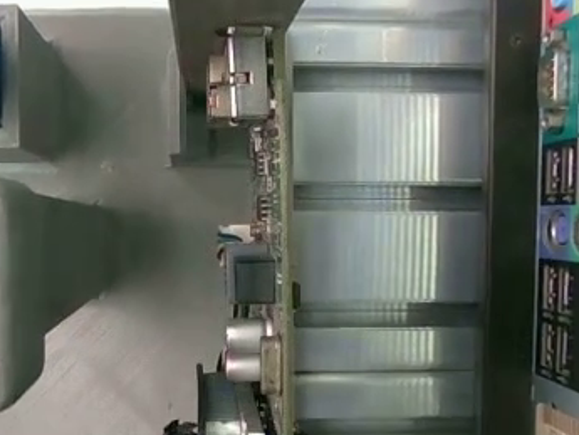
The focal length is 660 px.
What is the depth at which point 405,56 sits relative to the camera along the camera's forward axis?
23.0 cm

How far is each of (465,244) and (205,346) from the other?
95mm

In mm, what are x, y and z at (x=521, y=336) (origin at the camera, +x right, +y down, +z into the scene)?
(73, 38, 218)

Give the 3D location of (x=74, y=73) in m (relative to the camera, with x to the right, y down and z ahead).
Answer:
(-0.069, -0.047, 0.209)

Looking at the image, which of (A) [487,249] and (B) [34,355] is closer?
(B) [34,355]

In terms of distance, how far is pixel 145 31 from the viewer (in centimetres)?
21.3

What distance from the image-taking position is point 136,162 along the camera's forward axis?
0.21 metres

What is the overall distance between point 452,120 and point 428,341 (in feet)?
0.25

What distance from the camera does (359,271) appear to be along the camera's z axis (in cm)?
22.8

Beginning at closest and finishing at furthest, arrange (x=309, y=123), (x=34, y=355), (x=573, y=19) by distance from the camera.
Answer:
(x=34, y=355) → (x=573, y=19) → (x=309, y=123)

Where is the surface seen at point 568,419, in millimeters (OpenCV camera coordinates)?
(80, 59, 199)

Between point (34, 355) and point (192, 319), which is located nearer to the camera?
point (34, 355)

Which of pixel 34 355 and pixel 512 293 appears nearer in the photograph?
pixel 34 355

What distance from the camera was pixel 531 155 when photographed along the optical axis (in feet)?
0.71

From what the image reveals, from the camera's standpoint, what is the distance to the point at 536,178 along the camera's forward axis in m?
0.22

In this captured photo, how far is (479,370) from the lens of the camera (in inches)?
8.87

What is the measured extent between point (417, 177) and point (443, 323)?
51mm

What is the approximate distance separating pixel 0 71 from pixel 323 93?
104mm

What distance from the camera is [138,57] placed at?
0.697ft

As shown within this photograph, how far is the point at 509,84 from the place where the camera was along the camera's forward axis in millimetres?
217

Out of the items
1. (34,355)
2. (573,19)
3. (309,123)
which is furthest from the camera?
(309,123)

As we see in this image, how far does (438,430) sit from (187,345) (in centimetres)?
9.2

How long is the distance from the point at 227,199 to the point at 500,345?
0.325ft
